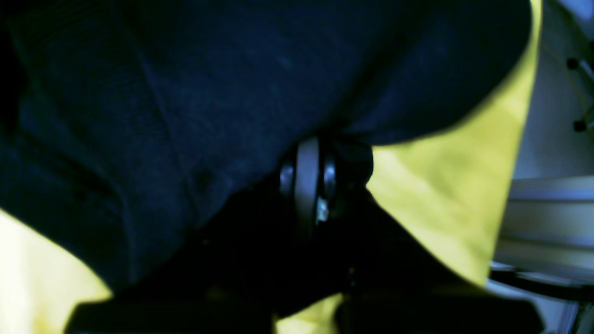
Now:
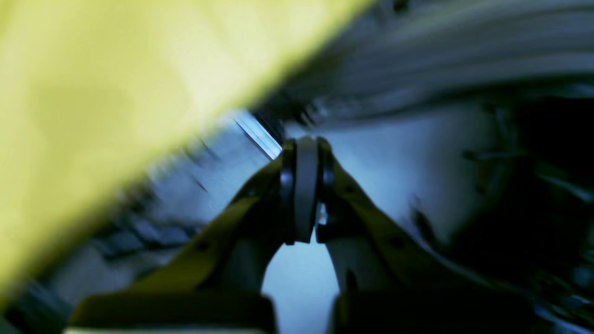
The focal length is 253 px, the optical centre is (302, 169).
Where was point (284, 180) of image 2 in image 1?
moved
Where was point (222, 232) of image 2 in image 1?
on the gripper
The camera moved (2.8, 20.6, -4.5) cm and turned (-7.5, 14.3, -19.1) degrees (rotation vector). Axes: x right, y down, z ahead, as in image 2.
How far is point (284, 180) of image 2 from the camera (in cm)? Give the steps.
In image 1: it moved, so can't triangulate
Depth by eye ~ 9.6 cm
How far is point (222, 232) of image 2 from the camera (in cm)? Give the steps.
In image 1: it moves with the camera, so can't triangulate
Depth by eye ~ 7.1 cm
